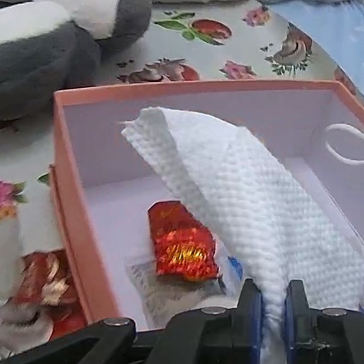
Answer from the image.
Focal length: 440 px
How far away from the viewer does the spot at (13,260) sit?
~0.355 meters

Which one is farther, camera-wise: the red foil packet near (181,245) or the white textured cloth near (251,195)?
the red foil packet

Let me know the depth of the open pink box near (181,92).
~0.399 meters

Distance of the spot at (336,135) from the lens?
~0.479 meters

Tell me how far into the scene the spot at (79,96) sits, measured from the camera.
~0.356 meters

Which is nearest the camera out of the spot at (268,119) and the spot at (246,343)?
the spot at (246,343)

What's the distance to the spot at (214,261) from the camera position?
~0.372 meters

What depth would a depth sensor at the camera report for the spot at (73,291)?
~0.338 meters

